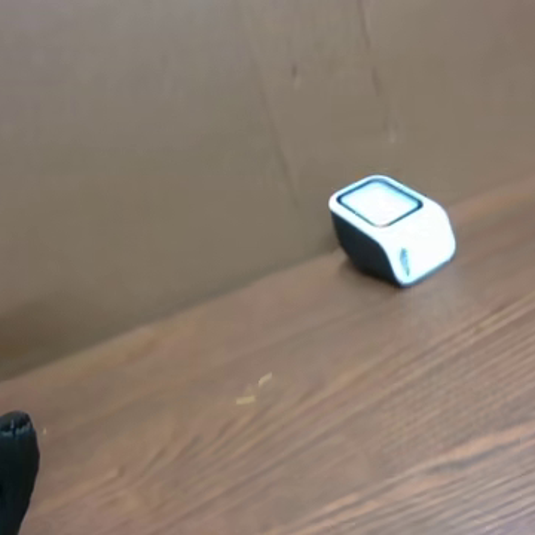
For the small white barcode scanner, is its width over 7.6 centimeters? Answer yes or no.
Yes
